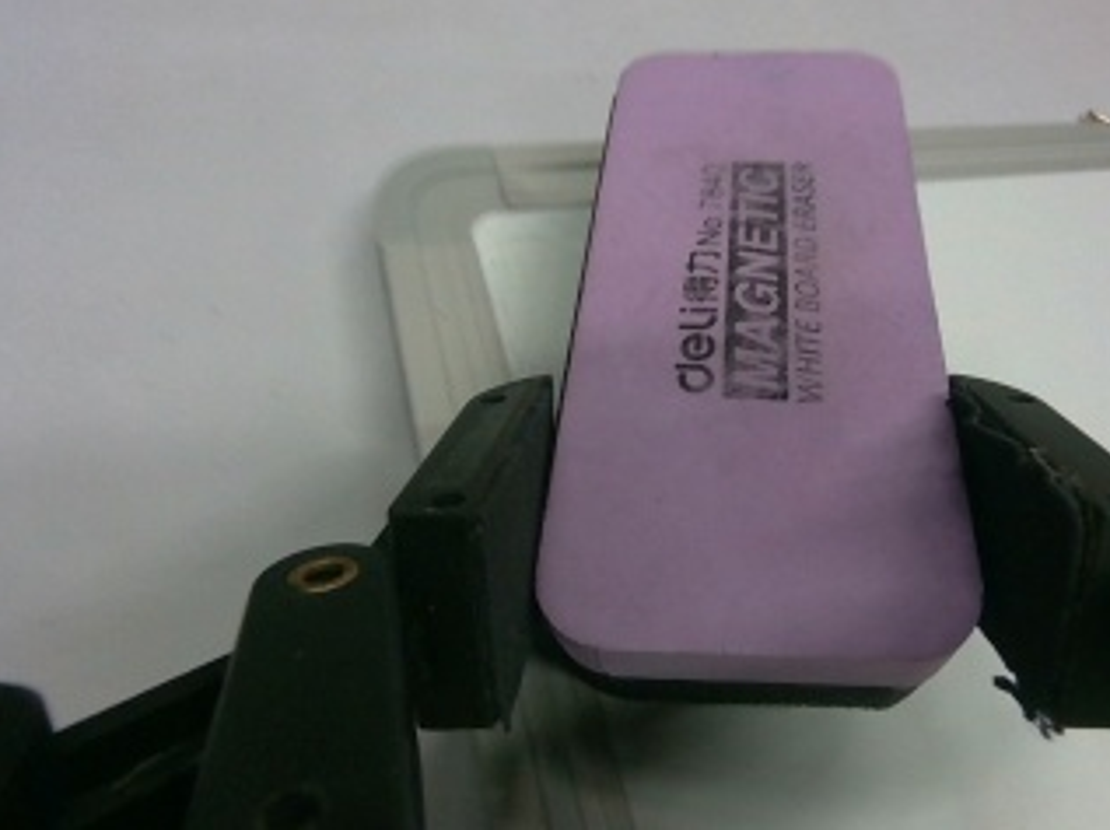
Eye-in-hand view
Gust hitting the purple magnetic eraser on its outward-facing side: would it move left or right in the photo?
left
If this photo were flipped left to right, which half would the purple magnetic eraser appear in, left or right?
left
